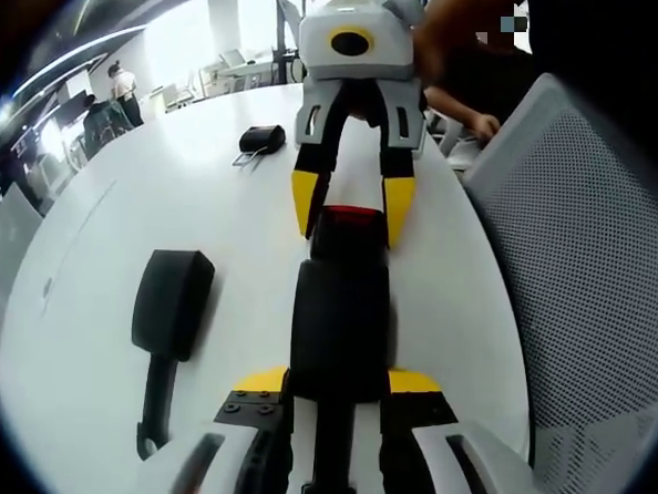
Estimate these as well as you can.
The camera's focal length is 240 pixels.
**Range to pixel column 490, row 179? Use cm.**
20 cm

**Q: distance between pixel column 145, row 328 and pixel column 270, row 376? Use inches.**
3 in

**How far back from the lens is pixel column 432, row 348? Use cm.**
12 cm

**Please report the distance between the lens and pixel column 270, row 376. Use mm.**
91 mm

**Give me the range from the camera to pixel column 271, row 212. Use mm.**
196 mm

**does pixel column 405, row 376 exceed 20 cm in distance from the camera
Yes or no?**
No

